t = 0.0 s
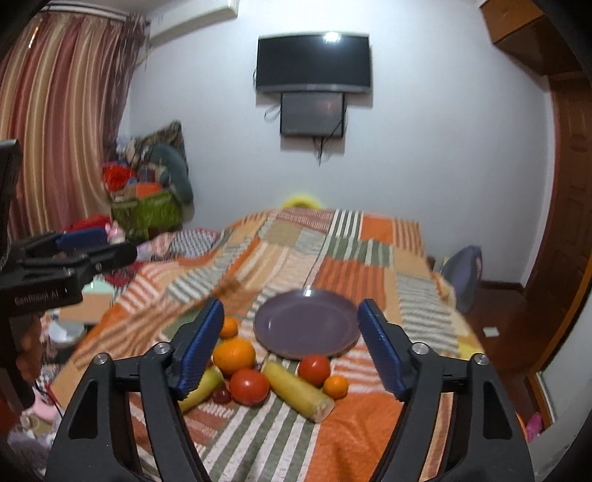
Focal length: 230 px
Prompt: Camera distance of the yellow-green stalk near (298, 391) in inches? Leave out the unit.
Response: 9.4

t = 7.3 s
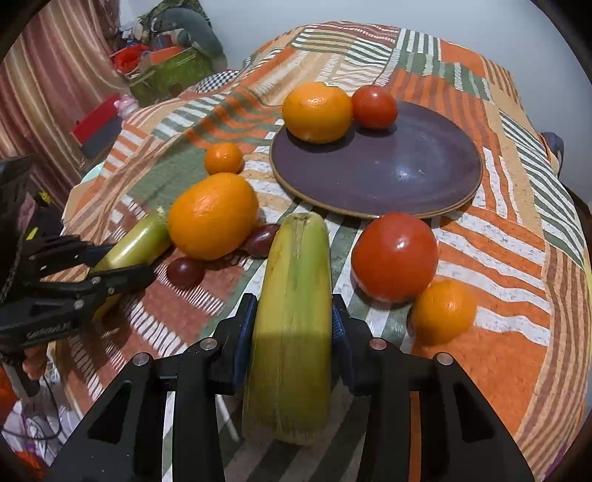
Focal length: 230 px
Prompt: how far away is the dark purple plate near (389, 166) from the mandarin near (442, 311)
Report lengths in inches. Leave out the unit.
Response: 5.1

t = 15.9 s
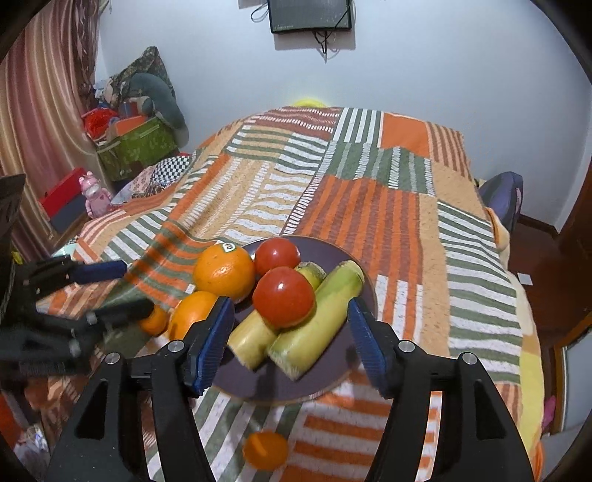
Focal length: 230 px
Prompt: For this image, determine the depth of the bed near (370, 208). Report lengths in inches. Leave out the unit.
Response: 12.7

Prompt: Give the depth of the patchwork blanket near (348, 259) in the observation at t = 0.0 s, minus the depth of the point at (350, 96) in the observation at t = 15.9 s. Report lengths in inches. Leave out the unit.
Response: -14.8

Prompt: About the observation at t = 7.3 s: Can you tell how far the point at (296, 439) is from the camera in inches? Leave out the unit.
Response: 2.1

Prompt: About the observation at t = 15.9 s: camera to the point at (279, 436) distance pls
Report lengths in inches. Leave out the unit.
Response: 4.9

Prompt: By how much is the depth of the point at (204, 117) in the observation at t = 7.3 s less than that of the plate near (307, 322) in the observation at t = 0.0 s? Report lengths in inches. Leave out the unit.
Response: 6.3

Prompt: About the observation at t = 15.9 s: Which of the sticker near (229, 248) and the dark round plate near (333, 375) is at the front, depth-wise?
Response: dark round plate

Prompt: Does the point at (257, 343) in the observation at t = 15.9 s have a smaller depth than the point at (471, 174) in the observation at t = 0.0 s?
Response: Yes

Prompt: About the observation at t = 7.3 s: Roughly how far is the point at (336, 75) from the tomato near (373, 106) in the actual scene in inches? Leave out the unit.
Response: 7.7

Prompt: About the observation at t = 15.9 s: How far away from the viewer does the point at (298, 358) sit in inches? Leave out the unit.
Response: 6.2

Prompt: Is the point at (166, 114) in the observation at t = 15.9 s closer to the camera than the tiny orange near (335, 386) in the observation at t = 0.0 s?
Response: No

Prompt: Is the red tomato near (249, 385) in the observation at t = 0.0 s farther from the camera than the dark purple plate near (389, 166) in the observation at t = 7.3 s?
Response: Yes

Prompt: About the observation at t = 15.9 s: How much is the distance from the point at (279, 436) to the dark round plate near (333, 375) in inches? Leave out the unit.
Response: 2.6

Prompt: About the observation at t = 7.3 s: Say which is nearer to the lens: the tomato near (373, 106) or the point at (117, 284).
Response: point at (117, 284)

